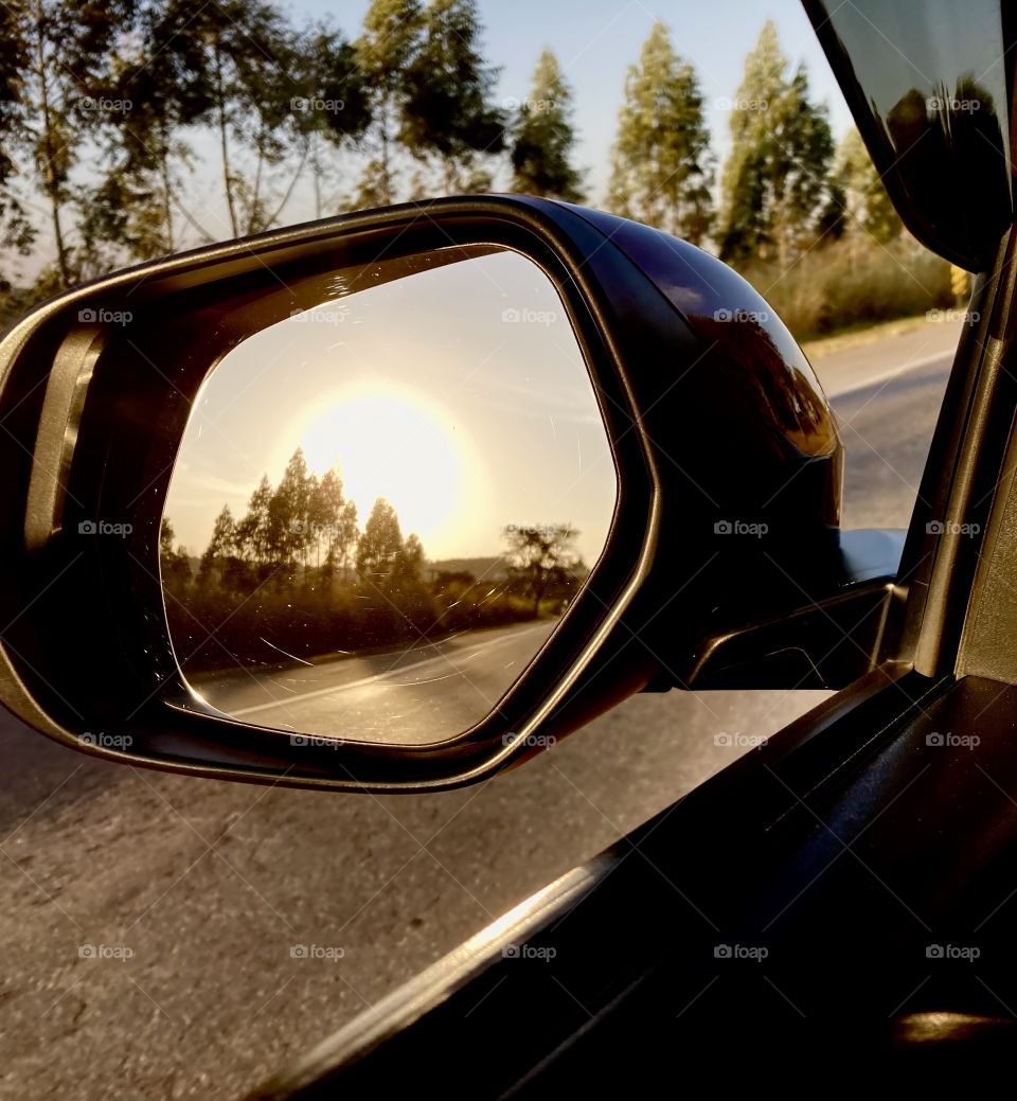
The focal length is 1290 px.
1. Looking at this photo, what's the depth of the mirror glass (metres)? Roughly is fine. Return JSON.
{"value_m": 0.42}
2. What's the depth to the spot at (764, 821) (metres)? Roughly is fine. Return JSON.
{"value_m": 0.41}
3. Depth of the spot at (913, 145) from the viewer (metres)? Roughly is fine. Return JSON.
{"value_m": 0.42}
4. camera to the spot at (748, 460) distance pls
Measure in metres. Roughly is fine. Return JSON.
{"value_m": 0.38}
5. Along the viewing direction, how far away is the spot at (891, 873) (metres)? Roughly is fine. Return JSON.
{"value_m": 0.38}
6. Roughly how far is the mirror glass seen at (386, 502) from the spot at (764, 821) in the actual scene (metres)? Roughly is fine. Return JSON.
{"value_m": 0.16}
